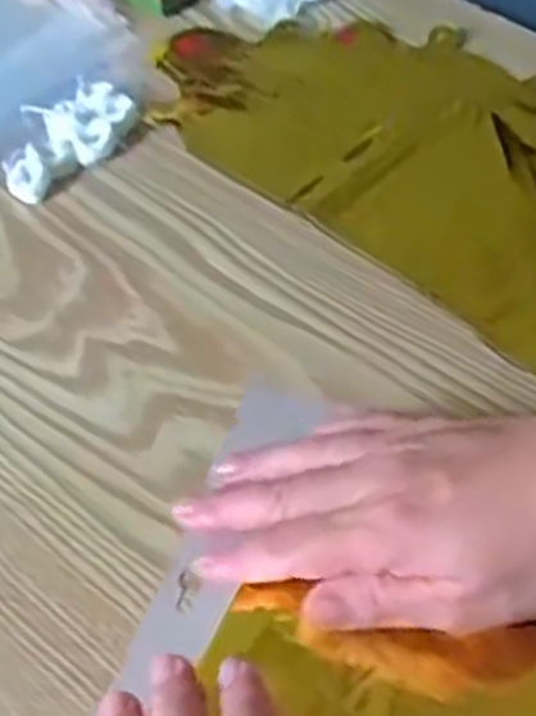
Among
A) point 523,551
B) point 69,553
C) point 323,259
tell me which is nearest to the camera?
point 523,551

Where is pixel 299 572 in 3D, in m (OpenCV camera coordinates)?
(0.011, 0.074, 0.340)

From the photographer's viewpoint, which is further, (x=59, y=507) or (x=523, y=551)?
(x=59, y=507)

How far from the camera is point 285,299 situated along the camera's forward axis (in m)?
0.47

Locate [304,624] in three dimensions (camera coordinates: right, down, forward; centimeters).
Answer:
(1.2, 9.2, 33.8)

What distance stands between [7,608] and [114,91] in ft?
0.98

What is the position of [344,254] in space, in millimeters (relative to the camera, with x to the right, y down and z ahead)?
(36, -46, 482)

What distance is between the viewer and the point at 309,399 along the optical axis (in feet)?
1.39

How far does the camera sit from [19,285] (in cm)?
48.5

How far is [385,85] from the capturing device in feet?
1.84

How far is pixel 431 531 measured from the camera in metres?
0.31

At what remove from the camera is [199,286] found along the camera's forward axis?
47.5 cm

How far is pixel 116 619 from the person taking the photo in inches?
14.16

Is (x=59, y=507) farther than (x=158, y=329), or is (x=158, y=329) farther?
(x=158, y=329)

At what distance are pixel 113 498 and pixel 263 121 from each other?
0.24 metres

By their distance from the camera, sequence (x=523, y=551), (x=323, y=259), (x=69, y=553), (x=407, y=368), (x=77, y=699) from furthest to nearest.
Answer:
(x=323, y=259) → (x=407, y=368) → (x=69, y=553) → (x=77, y=699) → (x=523, y=551)

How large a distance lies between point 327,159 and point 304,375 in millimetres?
146

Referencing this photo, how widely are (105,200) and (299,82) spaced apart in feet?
0.41

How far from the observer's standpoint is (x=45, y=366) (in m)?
0.45

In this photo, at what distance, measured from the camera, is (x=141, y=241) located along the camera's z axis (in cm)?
50.0

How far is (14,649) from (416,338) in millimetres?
211

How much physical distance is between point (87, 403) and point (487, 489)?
7.41 inches

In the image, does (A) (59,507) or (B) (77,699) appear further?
(A) (59,507)
